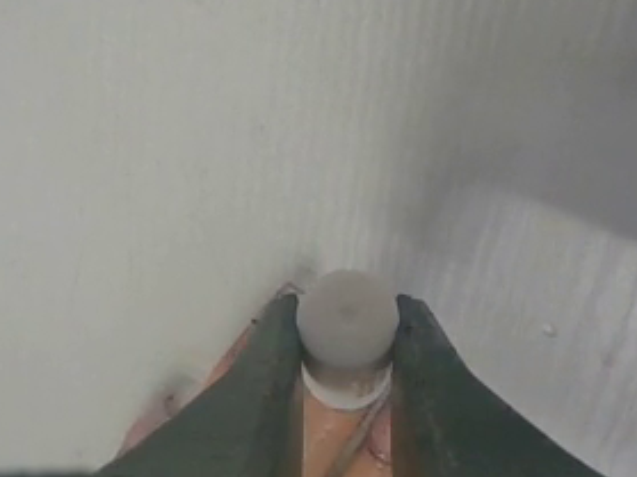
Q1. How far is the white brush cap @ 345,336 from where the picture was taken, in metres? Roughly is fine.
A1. around 0.13 metres

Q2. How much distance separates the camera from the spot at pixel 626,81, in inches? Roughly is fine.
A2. around 6 inches

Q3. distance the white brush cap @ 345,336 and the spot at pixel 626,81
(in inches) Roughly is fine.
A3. around 3 inches

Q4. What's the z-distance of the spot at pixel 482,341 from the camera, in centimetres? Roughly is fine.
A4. around 19 centimetres

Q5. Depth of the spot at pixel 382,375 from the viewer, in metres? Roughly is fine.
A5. around 0.13 metres

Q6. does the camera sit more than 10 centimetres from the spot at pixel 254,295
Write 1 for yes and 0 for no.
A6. 1

